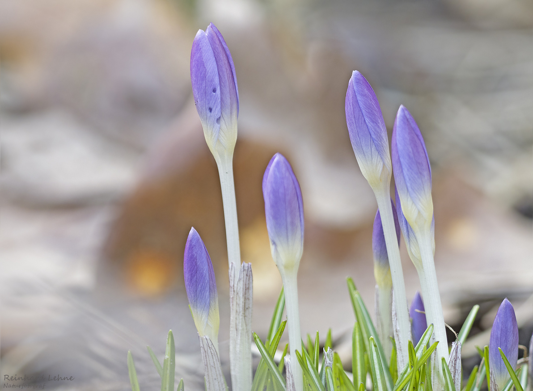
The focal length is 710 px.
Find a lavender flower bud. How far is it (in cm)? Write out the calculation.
Pixel: (215, 90)
Edges: (209, 25), (223, 153)
Size in the image = sqrt((223 - 209)**2 + (153 - 25)**2) = 129 px
Real size ~ 3.3 cm
Distance from the camera = focal length * real size / size in the image = 710 * 3.3 / 129 = 18.2 cm
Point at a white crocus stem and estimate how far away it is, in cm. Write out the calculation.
Pixel: (395, 277)
Edges: (387, 187), (403, 369)
Size in the image = sqrt((403 - 387)**2 + (369 - 187)**2) = 183 px
Real size ~ 4.8 cm
Distance from the camera = focal length * real size / size in the image = 710 * 4.8 / 183 = 18.6 cm
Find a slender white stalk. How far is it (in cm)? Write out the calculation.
Pixel: (236, 294)
Edges: (225, 156), (242, 390)
Size in the image = sqrt((242 - 225)**2 + (390 - 156)**2) = 235 px
Real size ~ 6.2 cm
Distance from the camera = focal length * real size / size in the image = 710 * 6.2 / 235 = 18.7 cm
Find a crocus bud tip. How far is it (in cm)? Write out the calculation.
Pixel: (283, 211)
Edges: (278, 153), (289, 265)
Size in the image = sqrt((289 - 278)**2 + (265 - 153)**2) = 113 px
Real size ~ 2.8 cm
Distance from the camera = focal length * real size / size in the image = 710 * 2.8 / 113 = 17.6 cm
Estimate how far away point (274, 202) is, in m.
0.17
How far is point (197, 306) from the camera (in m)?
0.19
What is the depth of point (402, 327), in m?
0.19
